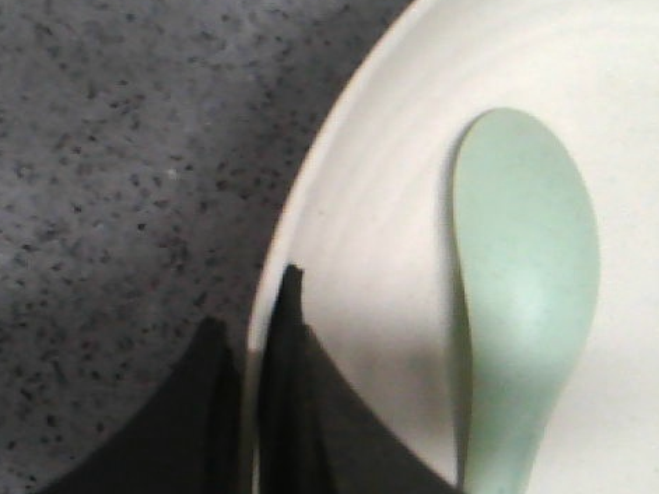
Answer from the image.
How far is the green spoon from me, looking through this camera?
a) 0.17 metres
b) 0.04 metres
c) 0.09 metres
a) 0.17 metres
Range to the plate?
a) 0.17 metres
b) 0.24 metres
a) 0.17 metres
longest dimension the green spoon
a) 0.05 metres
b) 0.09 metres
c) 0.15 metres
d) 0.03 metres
b) 0.09 metres
